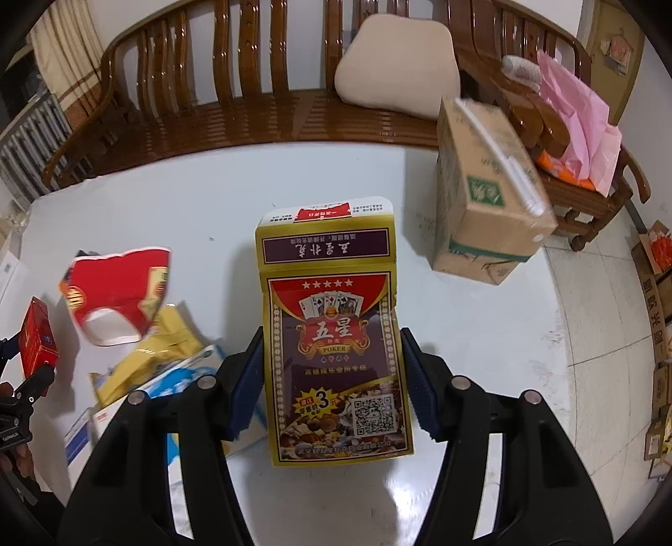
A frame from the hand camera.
[request] To get the brown cardboard box at 488,232 out of the picture by the longest sideways route, do I slide it right or left?
[reply] Left
[request] Gust hitting the brown cardboard box at 488,232 on its outward-facing side: would it move right or left in the photo?
[reply] Left
